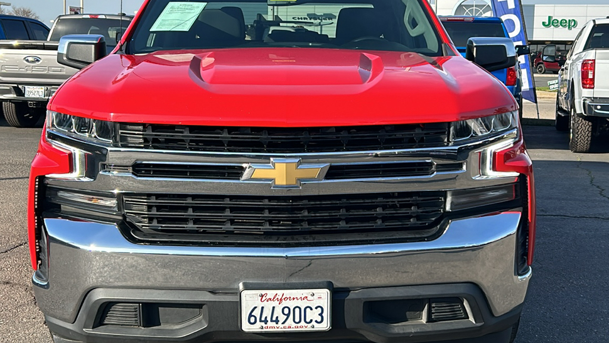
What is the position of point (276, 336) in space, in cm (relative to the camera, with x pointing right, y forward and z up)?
(-10, 286, -58)

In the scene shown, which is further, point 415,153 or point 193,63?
point 193,63

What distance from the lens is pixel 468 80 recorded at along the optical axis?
330 cm

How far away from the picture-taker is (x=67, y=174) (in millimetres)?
2960

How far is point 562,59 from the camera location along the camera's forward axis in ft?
48.1

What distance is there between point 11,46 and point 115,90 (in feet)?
31.7

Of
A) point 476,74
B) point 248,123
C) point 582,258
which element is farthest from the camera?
point 582,258

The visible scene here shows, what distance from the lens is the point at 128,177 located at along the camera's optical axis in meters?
2.88

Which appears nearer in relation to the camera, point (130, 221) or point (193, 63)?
point (130, 221)

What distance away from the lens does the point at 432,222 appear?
2.93 m

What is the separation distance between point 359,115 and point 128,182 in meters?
0.84

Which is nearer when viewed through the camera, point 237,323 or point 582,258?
point 237,323

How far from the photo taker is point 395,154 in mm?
2876

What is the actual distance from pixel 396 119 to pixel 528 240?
2.42 feet

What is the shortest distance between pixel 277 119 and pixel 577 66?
27.7 feet

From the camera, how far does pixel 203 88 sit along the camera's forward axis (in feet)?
9.87

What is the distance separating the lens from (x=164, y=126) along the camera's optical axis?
2870 millimetres

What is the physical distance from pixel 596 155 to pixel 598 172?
1684 mm

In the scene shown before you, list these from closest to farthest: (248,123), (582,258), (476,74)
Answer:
(248,123) → (476,74) → (582,258)

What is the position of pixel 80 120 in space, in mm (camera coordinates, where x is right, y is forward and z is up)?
(-822, 3009, 189)

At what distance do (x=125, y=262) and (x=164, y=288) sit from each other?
16 centimetres

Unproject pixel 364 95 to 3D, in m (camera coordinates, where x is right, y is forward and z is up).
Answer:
(0.22, 2.95, 0.28)

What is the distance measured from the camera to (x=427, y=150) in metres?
2.89
